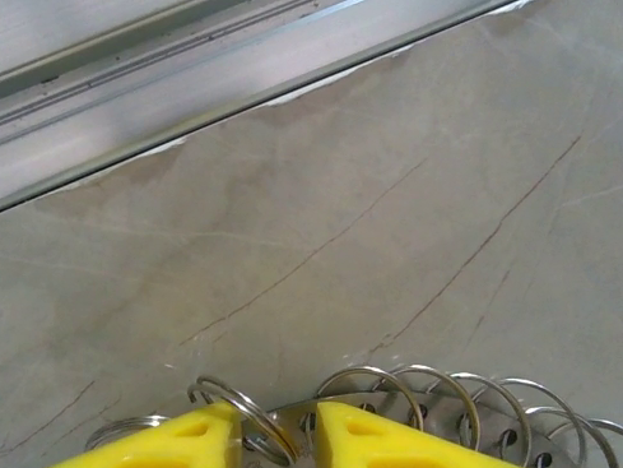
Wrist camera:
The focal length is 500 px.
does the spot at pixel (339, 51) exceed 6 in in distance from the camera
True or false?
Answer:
False.
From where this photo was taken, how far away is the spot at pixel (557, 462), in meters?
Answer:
The depth is 0.112 m.
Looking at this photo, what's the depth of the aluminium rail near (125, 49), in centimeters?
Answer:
I'd estimate 8.2 cm.
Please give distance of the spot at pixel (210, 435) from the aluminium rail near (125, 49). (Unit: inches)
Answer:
I get 2.5 in.
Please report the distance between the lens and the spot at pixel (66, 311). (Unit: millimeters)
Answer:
About 87 mm from the camera.
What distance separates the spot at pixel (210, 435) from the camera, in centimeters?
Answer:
7.5 cm from the camera.
